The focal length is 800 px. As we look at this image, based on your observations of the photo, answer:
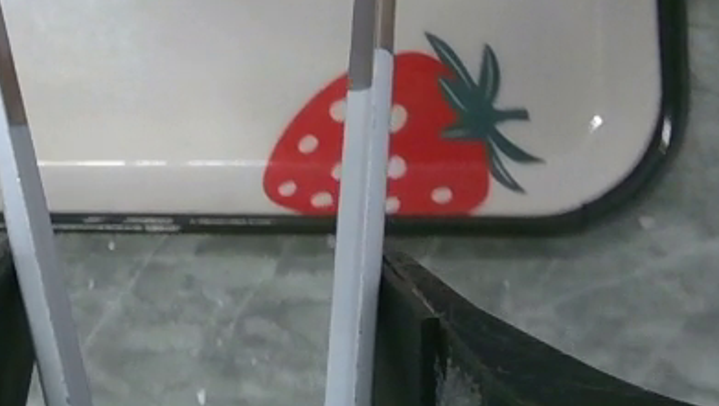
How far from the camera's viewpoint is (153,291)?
0.26 m

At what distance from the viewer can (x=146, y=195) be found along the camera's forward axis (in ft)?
0.86

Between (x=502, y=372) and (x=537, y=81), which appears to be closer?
(x=502, y=372)

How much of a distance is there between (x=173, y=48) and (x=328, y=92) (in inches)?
2.15

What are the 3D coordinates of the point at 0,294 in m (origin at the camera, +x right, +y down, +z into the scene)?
(-0.056, 0.015, 0.119)

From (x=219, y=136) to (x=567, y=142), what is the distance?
0.370 ft

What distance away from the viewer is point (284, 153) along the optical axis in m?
0.26

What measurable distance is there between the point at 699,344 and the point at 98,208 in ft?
0.65

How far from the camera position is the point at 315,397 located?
26.4 centimetres

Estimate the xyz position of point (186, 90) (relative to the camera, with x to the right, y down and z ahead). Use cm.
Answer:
(-5.9, -3.8, 26.3)

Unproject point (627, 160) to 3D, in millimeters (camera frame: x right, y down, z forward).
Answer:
(81, -13, 260)

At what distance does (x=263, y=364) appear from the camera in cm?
26.3

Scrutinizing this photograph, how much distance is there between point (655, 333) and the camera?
270 mm

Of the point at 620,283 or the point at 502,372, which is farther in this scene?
the point at 620,283

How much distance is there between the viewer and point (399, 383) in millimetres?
121

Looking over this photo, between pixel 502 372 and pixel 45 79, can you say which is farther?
pixel 45 79

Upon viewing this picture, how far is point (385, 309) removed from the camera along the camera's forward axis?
0.13 m

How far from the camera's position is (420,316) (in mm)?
109

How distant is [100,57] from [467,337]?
202 mm

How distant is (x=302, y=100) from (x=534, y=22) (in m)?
0.08

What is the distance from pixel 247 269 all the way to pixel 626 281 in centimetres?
12.1
